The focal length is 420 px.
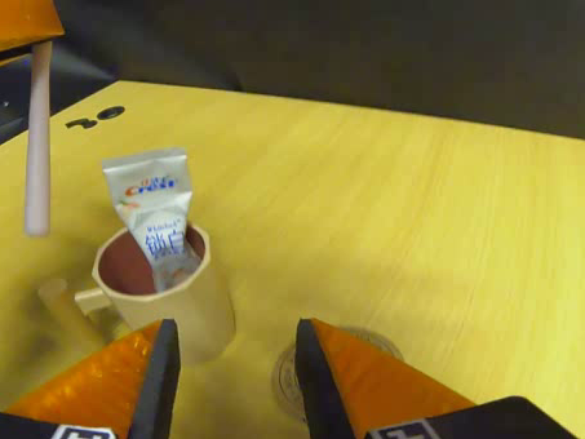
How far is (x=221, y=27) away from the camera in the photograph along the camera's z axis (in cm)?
50.5

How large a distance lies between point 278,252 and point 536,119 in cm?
35.0

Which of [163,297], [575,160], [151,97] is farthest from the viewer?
[151,97]

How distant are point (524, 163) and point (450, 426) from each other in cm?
39.6

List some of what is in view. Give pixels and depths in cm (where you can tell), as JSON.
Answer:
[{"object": "toothbrush", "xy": [39, 109]}, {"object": "cup", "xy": [165, 302], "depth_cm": 23.3}]

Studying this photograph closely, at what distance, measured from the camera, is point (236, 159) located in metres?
0.476

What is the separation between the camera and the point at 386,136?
475mm

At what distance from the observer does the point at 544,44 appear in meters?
0.346

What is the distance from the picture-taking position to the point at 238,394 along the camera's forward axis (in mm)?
255

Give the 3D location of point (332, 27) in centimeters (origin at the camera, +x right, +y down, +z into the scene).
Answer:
(5.5, -25.5, 44.4)

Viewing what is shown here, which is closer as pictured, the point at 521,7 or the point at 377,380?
the point at 377,380

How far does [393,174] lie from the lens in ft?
1.369

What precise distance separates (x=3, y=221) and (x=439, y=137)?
54.7 cm

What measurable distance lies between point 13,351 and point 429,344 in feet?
1.065

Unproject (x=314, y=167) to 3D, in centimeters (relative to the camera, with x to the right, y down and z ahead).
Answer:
(2.4, -6.4, 44.6)

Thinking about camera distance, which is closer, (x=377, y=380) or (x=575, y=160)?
(x=377, y=380)

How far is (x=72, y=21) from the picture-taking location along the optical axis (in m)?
0.594

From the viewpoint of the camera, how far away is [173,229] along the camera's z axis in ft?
0.809
